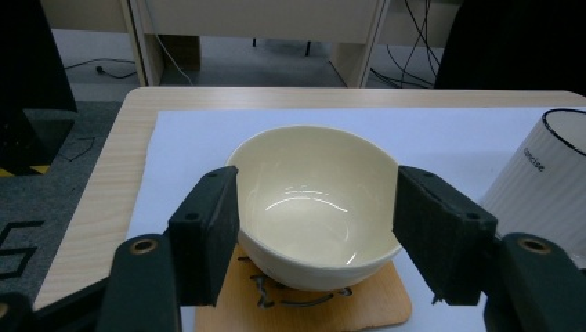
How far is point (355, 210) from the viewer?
0.233m

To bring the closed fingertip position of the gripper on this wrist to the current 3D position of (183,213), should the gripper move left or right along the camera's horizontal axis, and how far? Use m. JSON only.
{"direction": "left", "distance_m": 0.036}

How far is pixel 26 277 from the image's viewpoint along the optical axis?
0.829 meters

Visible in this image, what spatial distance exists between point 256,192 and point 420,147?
21.9 centimetres

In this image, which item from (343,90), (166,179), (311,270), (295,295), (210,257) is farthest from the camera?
(343,90)

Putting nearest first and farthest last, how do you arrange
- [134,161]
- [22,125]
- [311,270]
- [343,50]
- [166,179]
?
[311,270] → [166,179] → [134,161] → [22,125] → [343,50]

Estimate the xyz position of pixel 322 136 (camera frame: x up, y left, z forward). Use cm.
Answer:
(2.3, -2.4, 23.3)

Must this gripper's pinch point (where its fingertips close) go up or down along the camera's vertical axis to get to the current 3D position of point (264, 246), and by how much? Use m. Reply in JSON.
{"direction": "down", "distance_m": 0.032}

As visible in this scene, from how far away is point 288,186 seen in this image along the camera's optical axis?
0.237m

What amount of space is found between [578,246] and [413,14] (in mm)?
1635

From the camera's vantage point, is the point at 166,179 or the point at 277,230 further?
the point at 166,179

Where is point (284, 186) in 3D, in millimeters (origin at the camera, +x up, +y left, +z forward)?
(-15, 6, 236)

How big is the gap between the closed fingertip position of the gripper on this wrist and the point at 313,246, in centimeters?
11.5

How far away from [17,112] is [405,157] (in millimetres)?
1421

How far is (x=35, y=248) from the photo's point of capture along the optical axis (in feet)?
2.935

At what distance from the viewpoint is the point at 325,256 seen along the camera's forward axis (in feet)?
0.698

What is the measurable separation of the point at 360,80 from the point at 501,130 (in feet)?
4.898

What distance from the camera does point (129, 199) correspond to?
0.270 metres

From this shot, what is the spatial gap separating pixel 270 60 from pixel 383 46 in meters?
0.973

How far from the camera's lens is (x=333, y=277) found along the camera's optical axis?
0.152 meters

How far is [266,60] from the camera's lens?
2.150m

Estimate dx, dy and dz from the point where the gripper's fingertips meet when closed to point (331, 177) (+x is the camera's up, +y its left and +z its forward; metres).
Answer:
(-0.002, -0.022, 0.129)

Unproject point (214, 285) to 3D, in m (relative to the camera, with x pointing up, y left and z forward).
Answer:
(-0.030, 0.020, 0.076)

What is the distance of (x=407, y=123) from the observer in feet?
1.255

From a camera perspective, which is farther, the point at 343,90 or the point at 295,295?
the point at 343,90

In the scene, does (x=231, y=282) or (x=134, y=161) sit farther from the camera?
(x=134, y=161)

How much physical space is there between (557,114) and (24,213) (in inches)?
52.63
